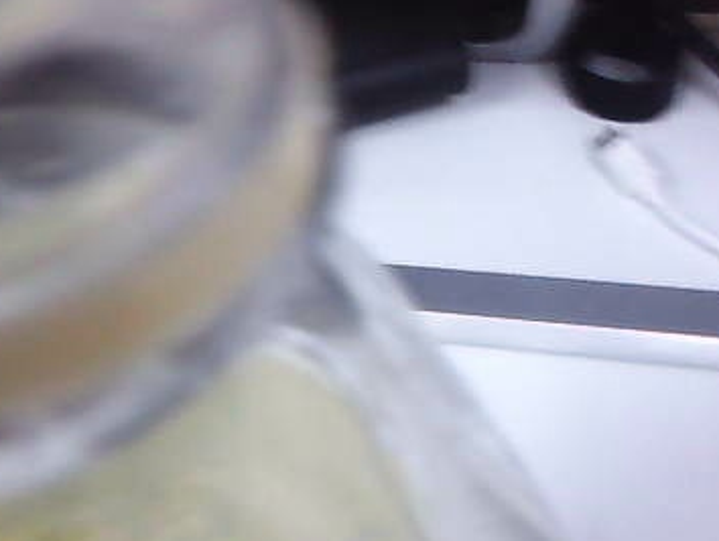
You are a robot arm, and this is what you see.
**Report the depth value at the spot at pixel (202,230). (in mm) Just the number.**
265

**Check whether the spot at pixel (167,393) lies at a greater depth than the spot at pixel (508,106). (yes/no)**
No

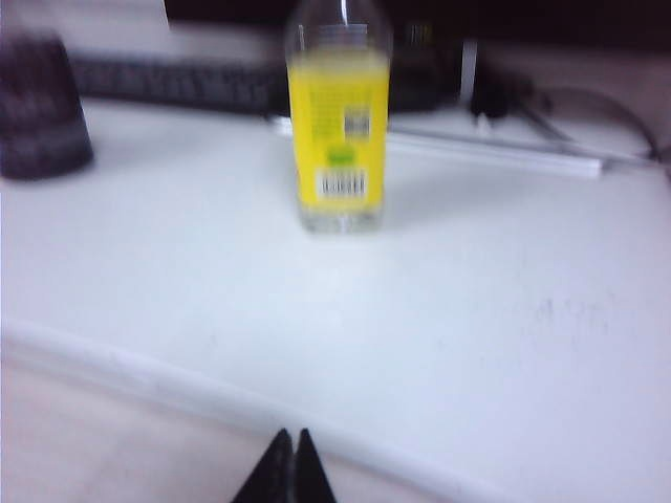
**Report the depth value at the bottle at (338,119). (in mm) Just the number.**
267

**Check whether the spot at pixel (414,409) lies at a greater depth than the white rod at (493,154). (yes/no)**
No

